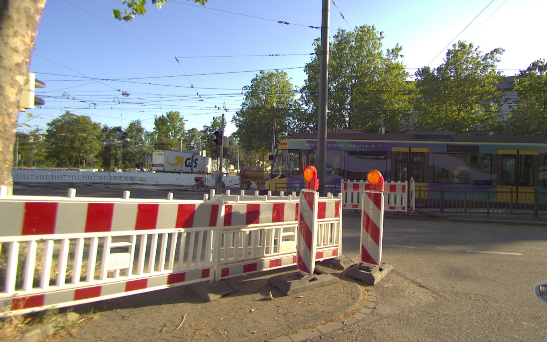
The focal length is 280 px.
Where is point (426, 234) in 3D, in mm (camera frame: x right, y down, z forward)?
(3737, 1472, 6949)

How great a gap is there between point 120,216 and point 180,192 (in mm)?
9606

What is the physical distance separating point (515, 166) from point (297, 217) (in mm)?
15073

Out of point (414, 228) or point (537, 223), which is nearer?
point (414, 228)

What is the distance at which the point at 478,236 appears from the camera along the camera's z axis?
6.86m

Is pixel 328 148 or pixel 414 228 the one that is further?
pixel 328 148

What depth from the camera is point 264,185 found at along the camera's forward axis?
13304 mm

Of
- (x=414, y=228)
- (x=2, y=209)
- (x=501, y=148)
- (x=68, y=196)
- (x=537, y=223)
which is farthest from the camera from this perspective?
(x=68, y=196)

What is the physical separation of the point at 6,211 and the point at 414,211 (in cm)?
1000

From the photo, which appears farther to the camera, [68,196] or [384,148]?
[68,196]

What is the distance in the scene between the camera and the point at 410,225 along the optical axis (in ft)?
27.3

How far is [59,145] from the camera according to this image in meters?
59.2

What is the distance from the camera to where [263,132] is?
146ft

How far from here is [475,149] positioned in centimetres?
1187

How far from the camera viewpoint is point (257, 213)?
3663 millimetres

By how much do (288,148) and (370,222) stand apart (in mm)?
9030

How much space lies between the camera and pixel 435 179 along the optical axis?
12.0 metres

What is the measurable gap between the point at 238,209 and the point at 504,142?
13.1m

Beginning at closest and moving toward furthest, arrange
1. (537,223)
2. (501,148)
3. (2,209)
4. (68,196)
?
(2,209) → (537,223) → (501,148) → (68,196)

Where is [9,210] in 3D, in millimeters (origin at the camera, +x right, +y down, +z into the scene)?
(-1924, 257, 2029)

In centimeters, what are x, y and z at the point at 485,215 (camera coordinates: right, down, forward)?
(694, 136, 927)

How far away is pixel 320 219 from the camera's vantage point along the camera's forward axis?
4.28 meters

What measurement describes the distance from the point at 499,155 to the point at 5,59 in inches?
691
